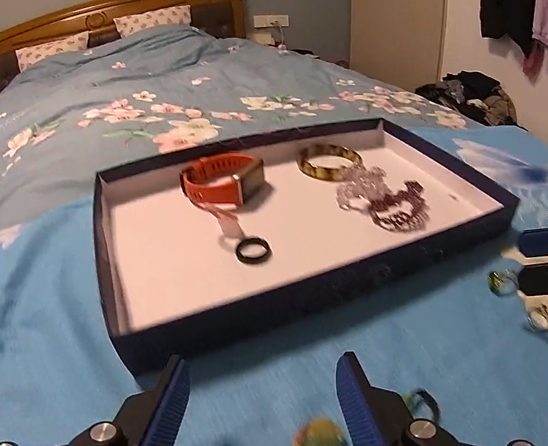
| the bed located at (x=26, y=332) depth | 16.9 cm |
